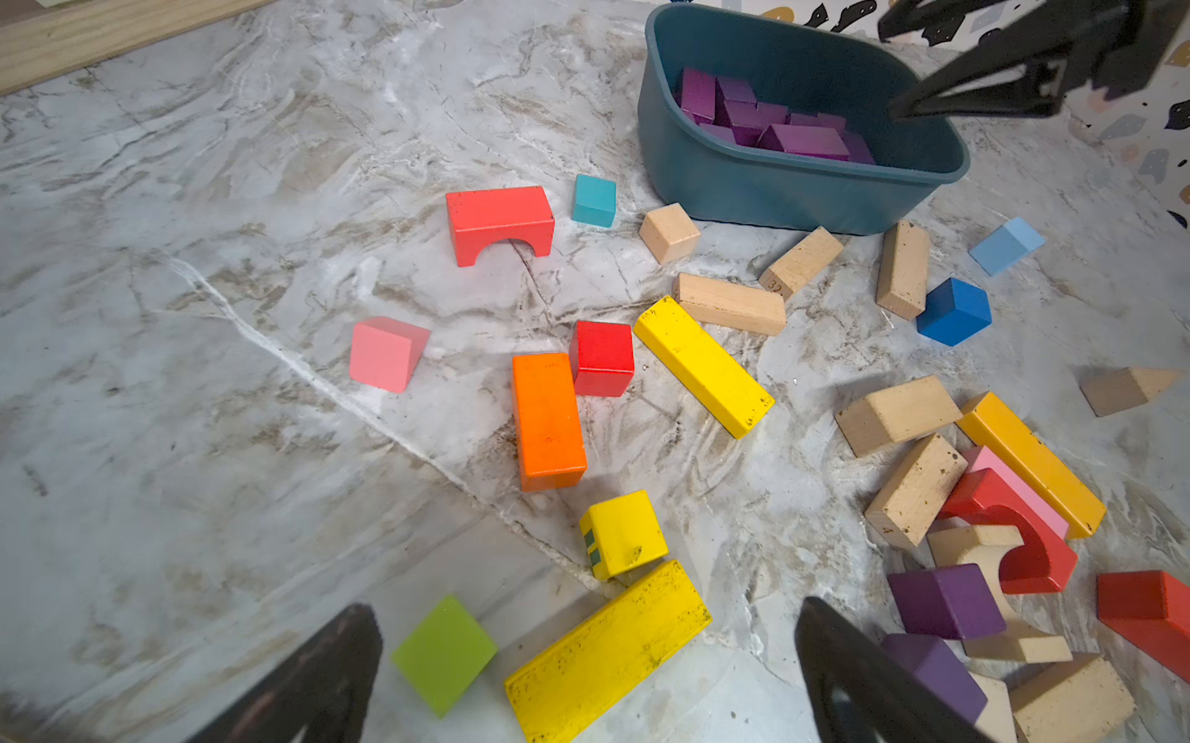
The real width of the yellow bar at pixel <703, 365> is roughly 3.1 centimeters.
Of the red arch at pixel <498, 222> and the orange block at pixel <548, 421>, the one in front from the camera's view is the orange block.
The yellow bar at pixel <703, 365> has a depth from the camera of 23.9 centimeters.
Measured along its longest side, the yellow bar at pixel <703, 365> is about 8.5 centimeters.
